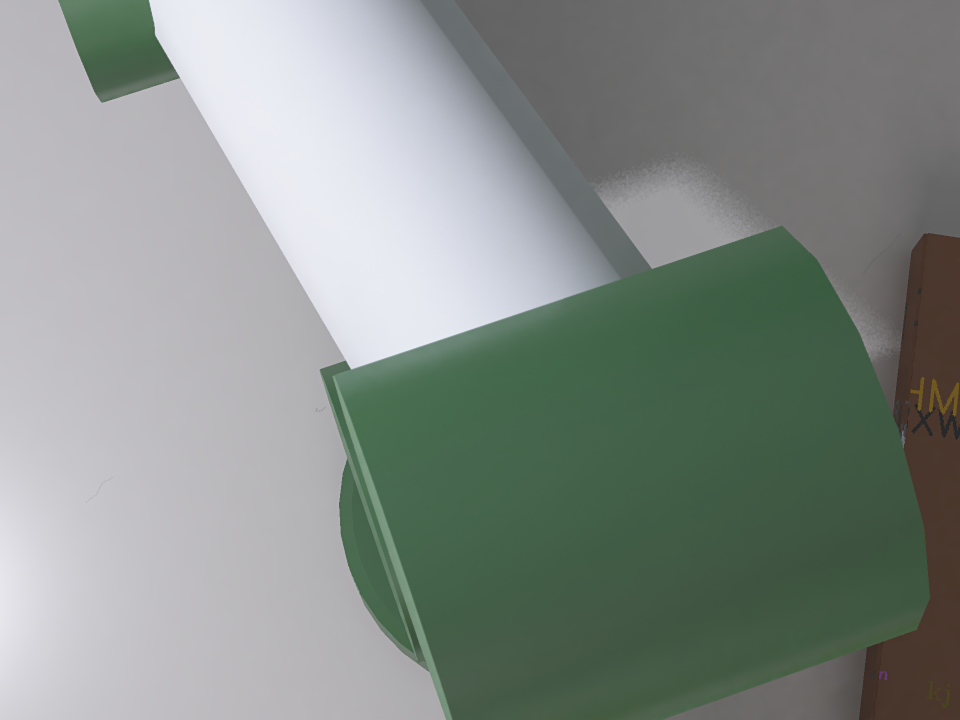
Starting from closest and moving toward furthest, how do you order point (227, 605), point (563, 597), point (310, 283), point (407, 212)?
point (563, 597) → point (407, 212) → point (310, 283) → point (227, 605)

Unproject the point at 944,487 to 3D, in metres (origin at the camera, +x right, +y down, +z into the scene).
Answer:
(0.143, 0.039, 0.635)

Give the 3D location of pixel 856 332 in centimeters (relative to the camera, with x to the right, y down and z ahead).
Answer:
(6.6, -0.5, 36.2)

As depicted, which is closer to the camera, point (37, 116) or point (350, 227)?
point (350, 227)

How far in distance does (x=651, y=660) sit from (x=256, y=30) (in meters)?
0.169

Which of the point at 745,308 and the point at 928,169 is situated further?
the point at 928,169

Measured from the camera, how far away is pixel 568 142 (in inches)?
26.84

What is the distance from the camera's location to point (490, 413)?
0.362m

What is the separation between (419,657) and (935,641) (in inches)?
7.01

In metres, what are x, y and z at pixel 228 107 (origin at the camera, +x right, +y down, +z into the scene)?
(-0.055, -0.055, 0.452)

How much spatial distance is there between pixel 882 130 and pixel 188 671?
0.941 feet

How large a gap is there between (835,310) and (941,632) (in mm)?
284

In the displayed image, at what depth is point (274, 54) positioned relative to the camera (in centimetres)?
44.1

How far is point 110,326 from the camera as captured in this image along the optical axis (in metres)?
0.665

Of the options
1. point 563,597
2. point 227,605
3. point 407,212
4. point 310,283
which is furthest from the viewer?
point 227,605

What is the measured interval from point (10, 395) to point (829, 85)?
0.288 m

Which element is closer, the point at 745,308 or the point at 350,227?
the point at 745,308

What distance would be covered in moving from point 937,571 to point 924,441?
0.133 feet

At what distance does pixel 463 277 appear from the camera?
394 millimetres

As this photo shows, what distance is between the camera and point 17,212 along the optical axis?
2.211 feet

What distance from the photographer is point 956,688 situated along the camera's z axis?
0.620 meters

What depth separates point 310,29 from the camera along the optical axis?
43.9cm

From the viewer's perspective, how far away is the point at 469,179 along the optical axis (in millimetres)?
407
